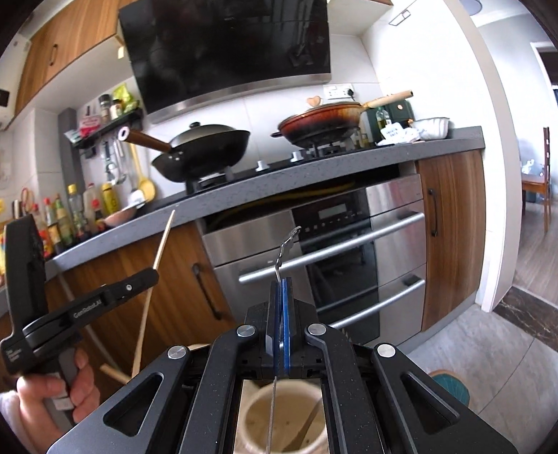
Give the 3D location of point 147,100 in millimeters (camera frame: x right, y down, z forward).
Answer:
(-573, -555, 729)

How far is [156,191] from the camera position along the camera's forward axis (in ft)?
2.986

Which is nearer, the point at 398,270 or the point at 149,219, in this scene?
the point at 149,219

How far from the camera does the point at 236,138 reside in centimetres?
63.8

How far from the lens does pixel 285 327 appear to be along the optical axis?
0.267ft

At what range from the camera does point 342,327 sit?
1.701 ft

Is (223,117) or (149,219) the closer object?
(149,219)

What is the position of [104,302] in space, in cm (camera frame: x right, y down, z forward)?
(-12.5, 5.3, 11.5)

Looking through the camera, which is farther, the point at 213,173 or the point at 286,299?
the point at 213,173

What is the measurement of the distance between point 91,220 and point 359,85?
148.2 centimetres

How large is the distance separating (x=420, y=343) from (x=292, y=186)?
0.830 metres

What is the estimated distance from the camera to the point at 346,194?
0.493 m

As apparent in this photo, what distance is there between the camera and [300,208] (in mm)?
478

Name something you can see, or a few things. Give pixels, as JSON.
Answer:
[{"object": "jar", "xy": [282, 423]}, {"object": "wooden utensil", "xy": [146, 307]}, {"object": "thin metal utensil", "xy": [282, 253]}]

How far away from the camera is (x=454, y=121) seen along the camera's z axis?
642mm

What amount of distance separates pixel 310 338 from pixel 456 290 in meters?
0.946

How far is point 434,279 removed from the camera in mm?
609

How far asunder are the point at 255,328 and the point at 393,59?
4.290 ft
